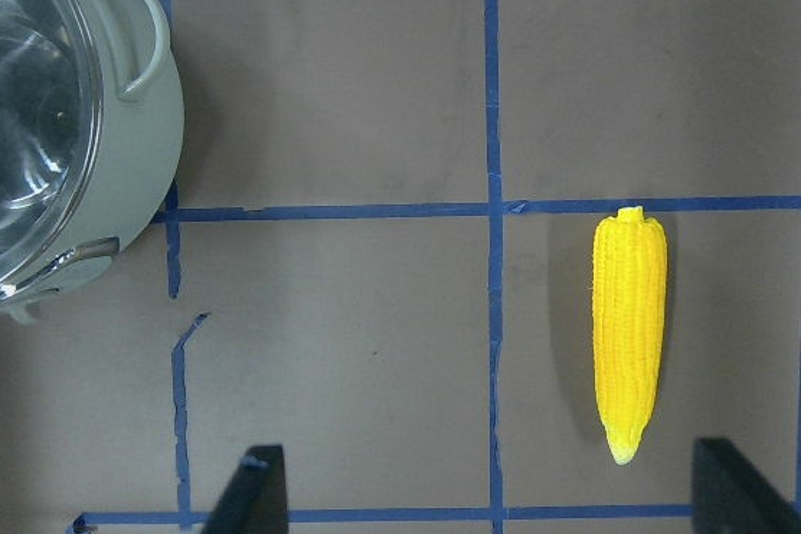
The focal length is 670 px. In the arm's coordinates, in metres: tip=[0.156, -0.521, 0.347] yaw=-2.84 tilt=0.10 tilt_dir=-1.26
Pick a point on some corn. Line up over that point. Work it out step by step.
Corn: at (628, 246)
Where the gripper would land: (456, 290)
Offset right in the image ≈ 0.117 m
Offset up in the image ≈ 0.034 m
Image right, in the arm's axes = (cos(yaw), sin(yaw)) = (cos(-2.84), sin(-2.84)) = (-0.955, -0.297)
Image up, in the arm's axes = (-sin(yaw), cos(yaw)) = (0.297, -0.955)
Move = offset right × image right + offset up × image up = 0.117 × (-0.955, -0.297) + 0.034 × (0.297, -0.955) = (-0.102, -0.067) m
Goal = tip + move = (0.156, -0.521) + (-0.102, -0.067) = (0.054, -0.588) m
Distance to move = √((-0.102)² + (-0.067)²) = 0.122 m
Already lined up (within 0.02 m)? 0.122 ≥ 0.02, so no
